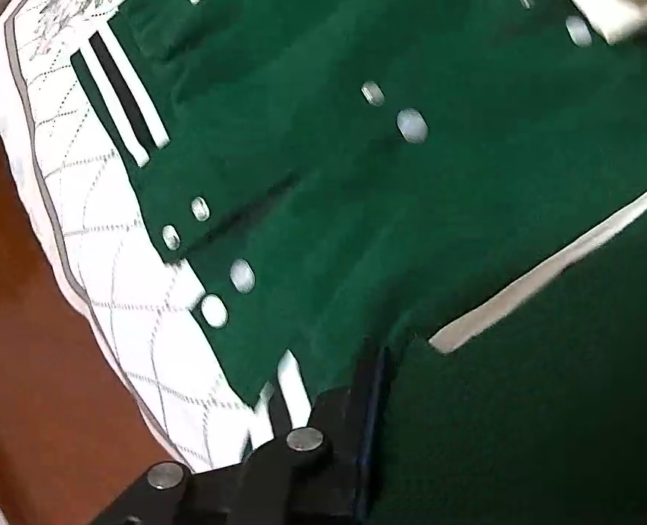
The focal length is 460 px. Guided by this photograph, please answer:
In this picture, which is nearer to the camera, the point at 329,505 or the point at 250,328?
the point at 329,505

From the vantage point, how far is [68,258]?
0.322m

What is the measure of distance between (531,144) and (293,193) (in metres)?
0.134

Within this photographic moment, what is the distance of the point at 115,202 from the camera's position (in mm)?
302

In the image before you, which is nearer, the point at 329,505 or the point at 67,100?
the point at 329,505

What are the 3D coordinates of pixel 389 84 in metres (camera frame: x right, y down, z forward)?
(0.036, -0.103, 0.247)

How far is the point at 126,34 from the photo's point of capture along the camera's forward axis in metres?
0.319

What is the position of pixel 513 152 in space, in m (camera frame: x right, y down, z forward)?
(0.100, -0.058, 0.220)

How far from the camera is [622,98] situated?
0.661 feet

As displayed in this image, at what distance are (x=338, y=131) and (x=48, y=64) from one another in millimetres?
343

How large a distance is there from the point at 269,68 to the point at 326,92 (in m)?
0.047

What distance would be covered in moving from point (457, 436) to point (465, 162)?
7.03 inches

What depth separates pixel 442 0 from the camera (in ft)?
0.790

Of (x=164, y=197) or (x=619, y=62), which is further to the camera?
(x=164, y=197)

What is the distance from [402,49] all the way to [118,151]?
21.1cm

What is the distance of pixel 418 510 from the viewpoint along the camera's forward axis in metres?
0.069

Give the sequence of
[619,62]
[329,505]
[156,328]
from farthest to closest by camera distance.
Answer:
[156,328] > [619,62] > [329,505]

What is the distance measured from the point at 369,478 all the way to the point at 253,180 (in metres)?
0.214

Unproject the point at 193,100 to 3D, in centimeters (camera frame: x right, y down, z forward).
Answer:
(-9.2, -10.6, 28.8)

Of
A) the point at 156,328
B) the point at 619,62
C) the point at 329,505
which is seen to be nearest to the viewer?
the point at 329,505

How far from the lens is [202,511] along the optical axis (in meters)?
0.070

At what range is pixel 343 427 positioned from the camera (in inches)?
3.29

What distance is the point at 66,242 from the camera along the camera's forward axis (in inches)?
12.67
